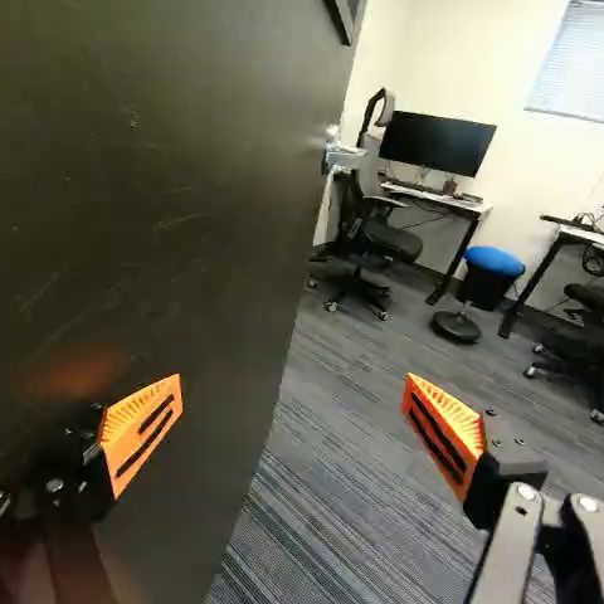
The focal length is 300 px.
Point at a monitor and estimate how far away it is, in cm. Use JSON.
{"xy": [441, 144], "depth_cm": 232.2}
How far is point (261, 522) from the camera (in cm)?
91.5
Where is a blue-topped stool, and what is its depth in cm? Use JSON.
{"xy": [493, 269], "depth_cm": 169.8}
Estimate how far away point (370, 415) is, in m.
1.342
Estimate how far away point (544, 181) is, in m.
2.194
